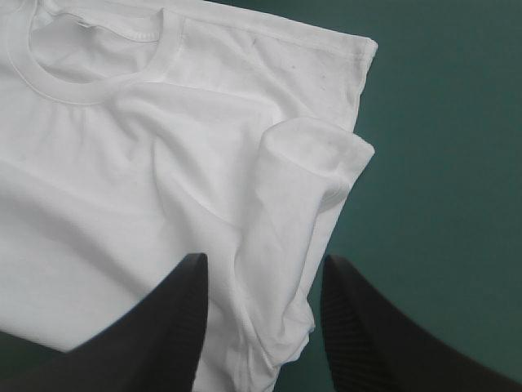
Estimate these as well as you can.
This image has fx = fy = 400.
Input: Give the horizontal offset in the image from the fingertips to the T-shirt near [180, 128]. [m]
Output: left: 0.071 metres
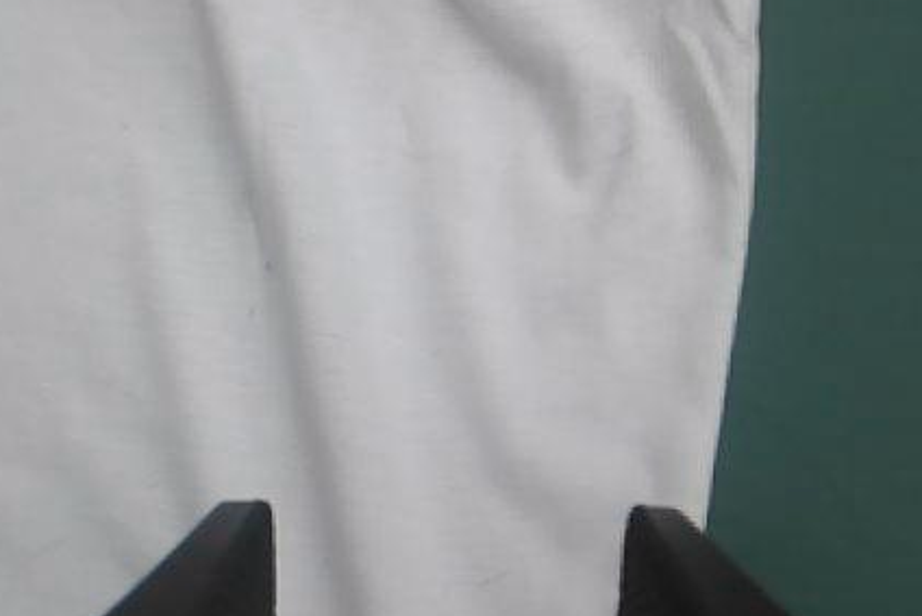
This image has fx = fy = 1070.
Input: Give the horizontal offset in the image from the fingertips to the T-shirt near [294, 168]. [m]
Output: left: 0.044 metres
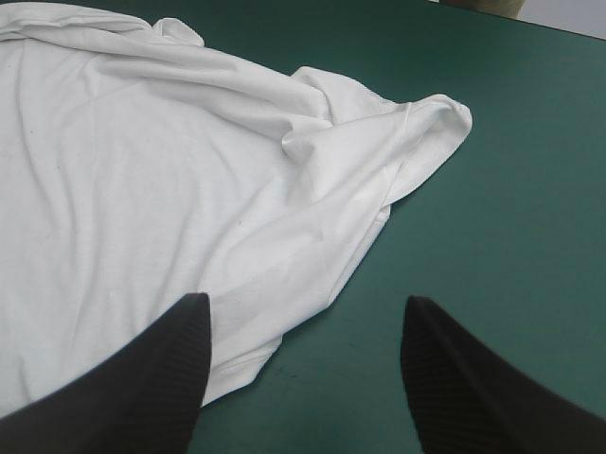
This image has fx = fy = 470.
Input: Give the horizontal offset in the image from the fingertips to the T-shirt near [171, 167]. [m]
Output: left: 0.140 metres
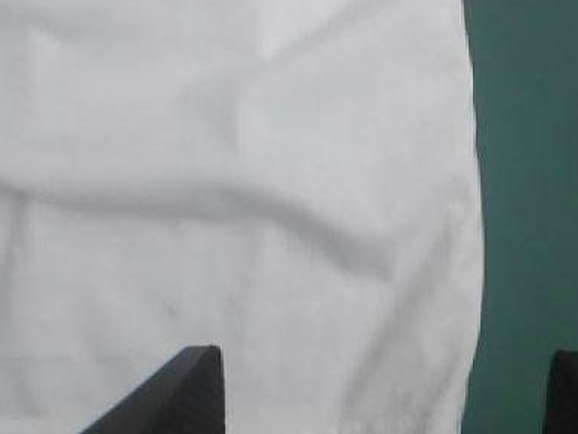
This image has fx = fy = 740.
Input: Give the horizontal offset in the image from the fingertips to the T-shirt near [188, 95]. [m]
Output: left: 0.078 metres
